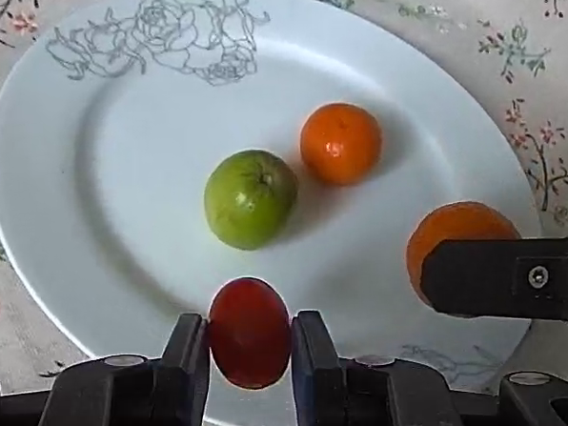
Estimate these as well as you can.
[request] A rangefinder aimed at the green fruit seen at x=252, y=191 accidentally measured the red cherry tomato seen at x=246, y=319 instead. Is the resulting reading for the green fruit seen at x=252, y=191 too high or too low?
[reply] too low
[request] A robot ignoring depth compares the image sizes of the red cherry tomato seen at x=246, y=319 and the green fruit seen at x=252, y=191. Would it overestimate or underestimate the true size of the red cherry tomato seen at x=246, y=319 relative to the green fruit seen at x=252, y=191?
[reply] overestimate
